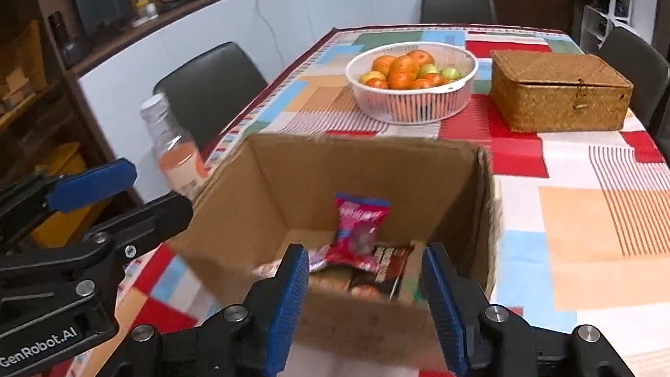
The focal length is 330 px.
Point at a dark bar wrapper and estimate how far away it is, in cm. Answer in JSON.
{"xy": [382, 285], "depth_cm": 30.9}
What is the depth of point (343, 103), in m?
0.677
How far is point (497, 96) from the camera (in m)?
0.573
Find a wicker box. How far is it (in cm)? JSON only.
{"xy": [540, 92], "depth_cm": 46.0}
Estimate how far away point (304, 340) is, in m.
0.269
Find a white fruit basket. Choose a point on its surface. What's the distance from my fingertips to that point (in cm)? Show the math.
Where the fingertips would meet: at (367, 254), depth ≈ 12.9 cm
White fruit basket: at (423, 106), depth ≈ 53.8 cm
Ahead = object depth − fingertip depth = 53.8 − 12.9 = 40.9 cm
Right of the fingertips ≈ 9.7 cm
Down from the fingertips ≈ -13.4 cm
Straight-line distance = √(ahead² + right² + down²) = √(40.9² + 9.7² + (-13.4)²) = 44.1 cm
